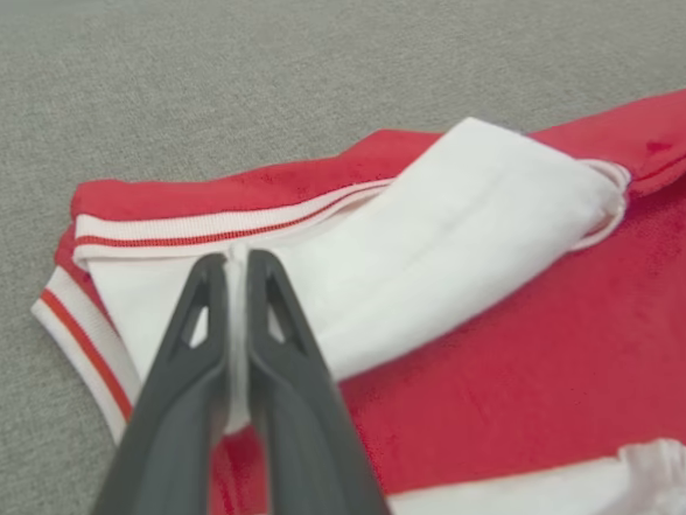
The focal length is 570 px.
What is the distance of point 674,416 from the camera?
181mm

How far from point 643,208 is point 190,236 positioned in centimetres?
17.5

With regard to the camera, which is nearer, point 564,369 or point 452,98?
point 564,369

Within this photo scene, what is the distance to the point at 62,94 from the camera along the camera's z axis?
245mm

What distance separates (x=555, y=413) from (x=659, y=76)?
0.231 meters

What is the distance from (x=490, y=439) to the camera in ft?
0.544

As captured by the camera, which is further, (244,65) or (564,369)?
(244,65)

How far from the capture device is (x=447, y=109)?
0.896ft

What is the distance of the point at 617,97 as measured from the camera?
0.994 ft

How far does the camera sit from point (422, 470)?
156 mm

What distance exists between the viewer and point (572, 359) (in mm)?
190

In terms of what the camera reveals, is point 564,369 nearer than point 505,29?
Yes

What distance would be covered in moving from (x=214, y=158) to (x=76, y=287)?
8.5 centimetres

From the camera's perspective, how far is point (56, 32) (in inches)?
11.17

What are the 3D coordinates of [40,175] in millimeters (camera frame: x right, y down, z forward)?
(-118, -32, 207)

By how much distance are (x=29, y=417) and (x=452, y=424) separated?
0.395 ft

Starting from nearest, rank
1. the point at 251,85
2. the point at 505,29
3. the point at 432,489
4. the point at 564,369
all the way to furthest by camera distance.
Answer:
1. the point at 432,489
2. the point at 564,369
3. the point at 251,85
4. the point at 505,29

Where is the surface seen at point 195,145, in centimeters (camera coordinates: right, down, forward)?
(-6.1, -4.7, 23.1)

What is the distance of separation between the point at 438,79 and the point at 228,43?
0.109 meters

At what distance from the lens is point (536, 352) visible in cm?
18.9

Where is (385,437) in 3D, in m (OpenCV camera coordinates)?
(0.012, 0.050, 0.159)

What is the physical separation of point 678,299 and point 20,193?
24.2 centimetres

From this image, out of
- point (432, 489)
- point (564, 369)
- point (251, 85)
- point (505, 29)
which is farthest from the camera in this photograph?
point (505, 29)
